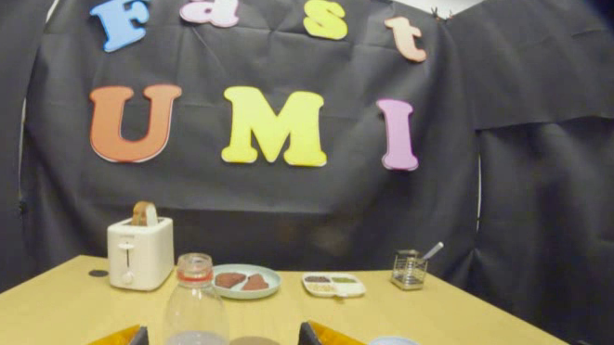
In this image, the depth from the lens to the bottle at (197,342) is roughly 18.9 centimeters.
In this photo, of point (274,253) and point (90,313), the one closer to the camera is point (90,313).
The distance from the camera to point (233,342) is 40.4 centimeters.
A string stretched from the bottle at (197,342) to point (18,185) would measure 103.5 centimeters.
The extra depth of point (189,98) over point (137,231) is 36.0 centimeters.
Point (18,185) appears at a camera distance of 67.5 centimeters.
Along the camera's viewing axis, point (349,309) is 61.2 centimeters out.
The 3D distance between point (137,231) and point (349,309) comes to 53.0 centimeters.
